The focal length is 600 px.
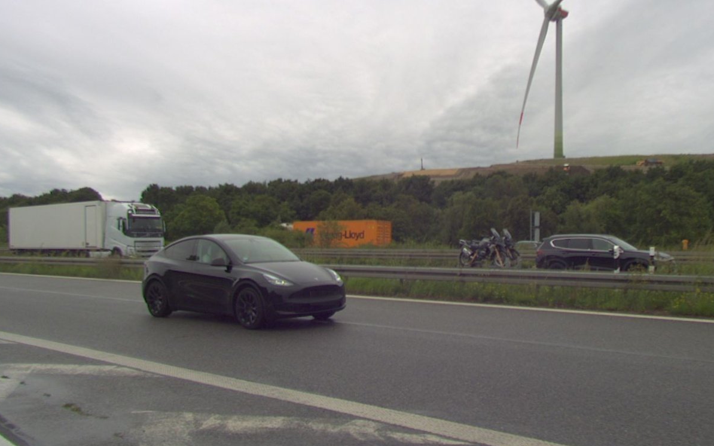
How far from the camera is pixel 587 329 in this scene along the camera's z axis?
9221 millimetres

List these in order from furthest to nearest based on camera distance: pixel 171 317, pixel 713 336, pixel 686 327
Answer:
pixel 171 317 > pixel 686 327 > pixel 713 336

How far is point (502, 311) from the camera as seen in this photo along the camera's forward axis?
1164cm

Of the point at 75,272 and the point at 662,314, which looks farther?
the point at 75,272

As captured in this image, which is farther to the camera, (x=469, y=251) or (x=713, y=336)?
(x=469, y=251)

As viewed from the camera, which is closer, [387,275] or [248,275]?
[248,275]

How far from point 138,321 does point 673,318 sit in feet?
31.6

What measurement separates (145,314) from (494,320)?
22.4 ft

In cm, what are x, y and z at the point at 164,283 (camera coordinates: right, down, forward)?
(-371, 116, 1195)

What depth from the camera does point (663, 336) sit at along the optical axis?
8271mm

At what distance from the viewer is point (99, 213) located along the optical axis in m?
39.2

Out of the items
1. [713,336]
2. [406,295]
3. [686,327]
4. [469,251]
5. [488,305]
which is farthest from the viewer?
[469,251]

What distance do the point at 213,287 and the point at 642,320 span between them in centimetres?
784

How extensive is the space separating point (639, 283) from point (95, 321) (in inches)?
413

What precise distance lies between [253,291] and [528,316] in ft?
17.5

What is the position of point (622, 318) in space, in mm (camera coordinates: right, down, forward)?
(4745, 1658, 10281)

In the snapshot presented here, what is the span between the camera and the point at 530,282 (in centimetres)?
1400

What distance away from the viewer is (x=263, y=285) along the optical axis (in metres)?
11.9

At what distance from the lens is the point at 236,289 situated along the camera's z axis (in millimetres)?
11589

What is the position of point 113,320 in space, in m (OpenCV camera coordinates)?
(-4.40, 1.74, 11.27)

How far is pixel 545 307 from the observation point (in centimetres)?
1194

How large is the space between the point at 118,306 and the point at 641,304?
36.9ft

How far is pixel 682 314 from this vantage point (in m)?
10.6
